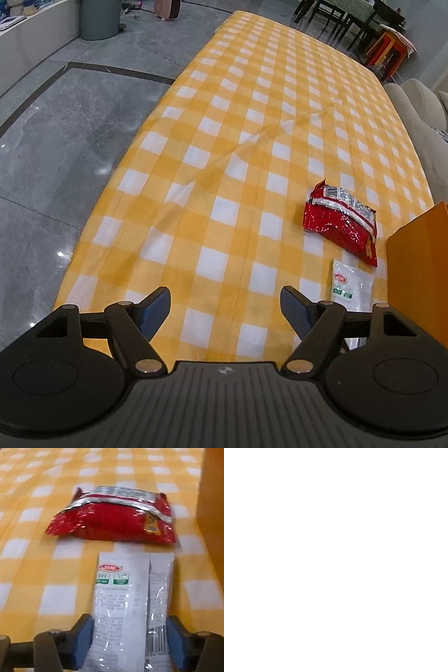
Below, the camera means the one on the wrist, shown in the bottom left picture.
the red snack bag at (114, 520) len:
108 millimeters.
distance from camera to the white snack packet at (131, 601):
150 millimeters.
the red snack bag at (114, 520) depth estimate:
231 millimeters.
